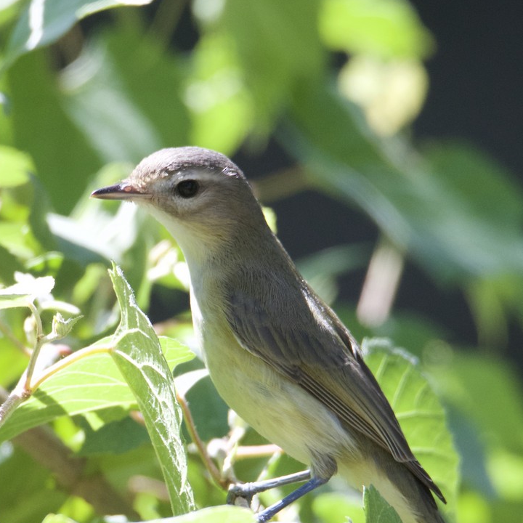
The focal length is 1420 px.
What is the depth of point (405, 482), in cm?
35.7
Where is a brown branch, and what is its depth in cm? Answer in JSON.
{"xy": [48, 449], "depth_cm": 30.2}
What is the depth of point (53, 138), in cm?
41.6
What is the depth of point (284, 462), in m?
0.329
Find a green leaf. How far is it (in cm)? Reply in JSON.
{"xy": [152, 391], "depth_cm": 25.5}
